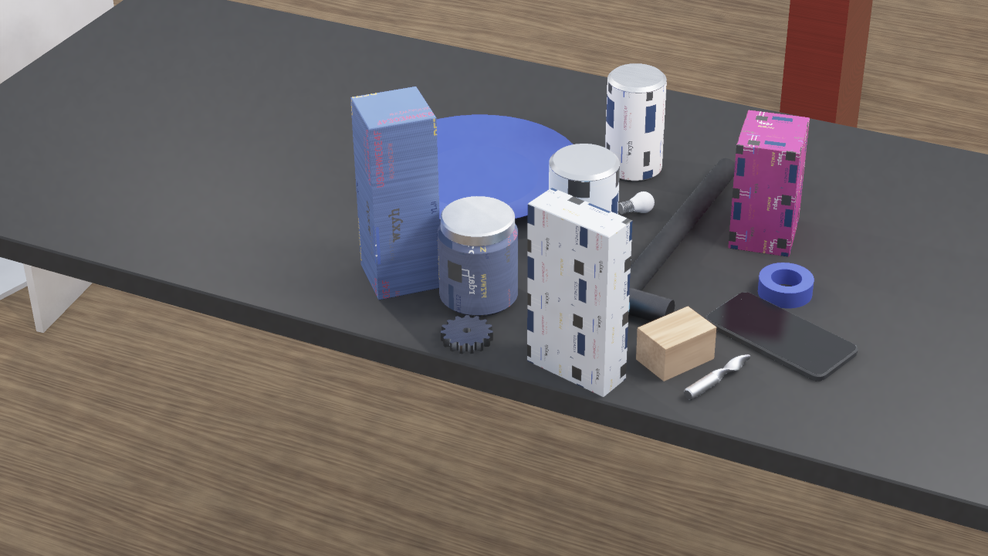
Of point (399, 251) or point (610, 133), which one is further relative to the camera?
point (610, 133)

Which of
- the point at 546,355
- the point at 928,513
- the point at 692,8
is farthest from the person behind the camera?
the point at 692,8

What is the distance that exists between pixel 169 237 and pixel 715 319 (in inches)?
23.79

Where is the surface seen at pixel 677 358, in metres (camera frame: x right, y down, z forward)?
(0.177, 0.078, 1.671)

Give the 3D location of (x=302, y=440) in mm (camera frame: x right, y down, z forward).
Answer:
(-295, 251, 2670)

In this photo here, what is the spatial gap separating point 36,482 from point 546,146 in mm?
1045

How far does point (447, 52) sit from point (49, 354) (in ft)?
3.27

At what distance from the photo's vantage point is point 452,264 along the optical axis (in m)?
1.74

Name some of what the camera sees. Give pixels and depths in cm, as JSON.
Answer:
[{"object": "jar", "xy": [478, 256], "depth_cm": 172.0}, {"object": "gear", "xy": [466, 334], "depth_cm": 172.5}]

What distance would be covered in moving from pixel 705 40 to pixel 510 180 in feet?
6.25

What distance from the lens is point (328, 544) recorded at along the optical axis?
8.126ft

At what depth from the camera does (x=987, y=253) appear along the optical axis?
185.5cm

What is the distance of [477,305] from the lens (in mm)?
1753

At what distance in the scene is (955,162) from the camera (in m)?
2.01

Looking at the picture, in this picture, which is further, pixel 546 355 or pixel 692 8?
pixel 692 8

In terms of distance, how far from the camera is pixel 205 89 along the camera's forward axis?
2.18 metres

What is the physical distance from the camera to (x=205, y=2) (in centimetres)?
239.0

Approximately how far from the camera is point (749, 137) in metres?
1.81
